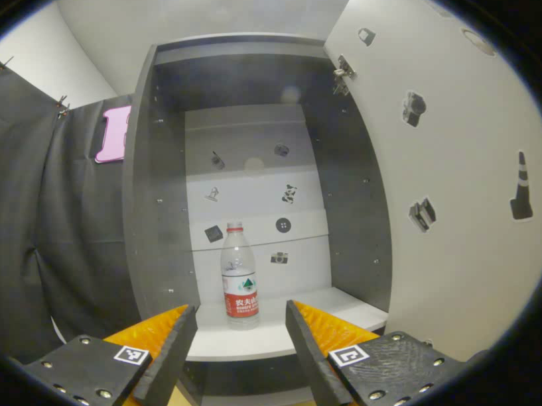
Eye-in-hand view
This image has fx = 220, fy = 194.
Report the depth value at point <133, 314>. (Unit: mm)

Looking through the camera, point <133, 314> is about 568 millimetres away.

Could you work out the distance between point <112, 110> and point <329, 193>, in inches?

Point <112, 110> and point <329, 193> sit about 41.6 inches from each other.

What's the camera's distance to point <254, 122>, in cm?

Relative to the camera, point <254, 122> sits at a depth of 61.7 centimetres.

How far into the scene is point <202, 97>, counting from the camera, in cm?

In this image, the depth of point <202, 97> is roughly 51.6 centimetres.

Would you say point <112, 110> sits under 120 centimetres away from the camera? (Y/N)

Y

